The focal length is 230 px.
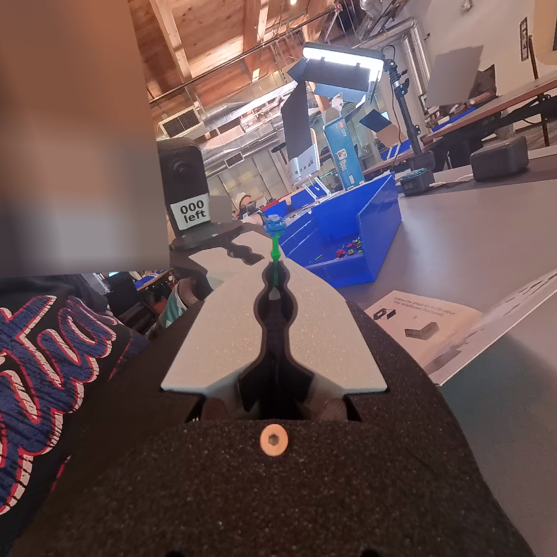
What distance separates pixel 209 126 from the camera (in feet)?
14.055

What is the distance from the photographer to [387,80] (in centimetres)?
497.1

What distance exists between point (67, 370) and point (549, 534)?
0.898 feet

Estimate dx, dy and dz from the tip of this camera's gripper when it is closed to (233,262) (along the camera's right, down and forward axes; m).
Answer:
(-0.031, -0.004, 0.024)

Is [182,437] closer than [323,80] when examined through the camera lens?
Yes

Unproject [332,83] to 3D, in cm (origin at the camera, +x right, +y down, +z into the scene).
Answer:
(18.3, -66.1, 79.4)

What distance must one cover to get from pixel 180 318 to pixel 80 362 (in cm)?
15.4

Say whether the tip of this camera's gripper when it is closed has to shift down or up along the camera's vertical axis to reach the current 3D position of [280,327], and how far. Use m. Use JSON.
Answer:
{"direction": "down", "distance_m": 0.038}

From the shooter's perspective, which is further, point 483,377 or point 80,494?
point 483,377

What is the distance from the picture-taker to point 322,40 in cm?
428.8

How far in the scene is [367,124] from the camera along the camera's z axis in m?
2.587

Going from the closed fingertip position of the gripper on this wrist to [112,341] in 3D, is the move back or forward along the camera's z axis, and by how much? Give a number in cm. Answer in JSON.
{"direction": "forward", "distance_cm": 7.0}

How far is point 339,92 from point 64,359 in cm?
105.9

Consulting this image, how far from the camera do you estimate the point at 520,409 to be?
13.5 centimetres

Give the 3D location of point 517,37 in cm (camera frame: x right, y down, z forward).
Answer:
(329.4, -332.2, 322.2)

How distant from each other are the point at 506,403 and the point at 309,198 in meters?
1.659

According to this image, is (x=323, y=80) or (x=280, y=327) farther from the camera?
(x=323, y=80)

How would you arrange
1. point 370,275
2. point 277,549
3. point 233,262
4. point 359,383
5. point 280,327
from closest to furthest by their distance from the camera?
point 277,549, point 359,383, point 280,327, point 233,262, point 370,275

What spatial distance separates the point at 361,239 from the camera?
1.006 ft

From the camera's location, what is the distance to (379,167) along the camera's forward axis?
263.9cm

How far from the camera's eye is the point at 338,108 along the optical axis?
0.783 meters

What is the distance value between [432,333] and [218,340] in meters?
0.202

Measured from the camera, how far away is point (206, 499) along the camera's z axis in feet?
0.137

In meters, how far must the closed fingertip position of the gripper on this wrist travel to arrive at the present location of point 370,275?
0.228

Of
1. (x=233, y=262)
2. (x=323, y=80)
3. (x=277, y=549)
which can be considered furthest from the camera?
(x=323, y=80)

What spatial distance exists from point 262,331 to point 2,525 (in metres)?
0.153

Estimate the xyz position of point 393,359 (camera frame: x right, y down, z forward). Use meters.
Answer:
(0.036, 0.025, 0.073)
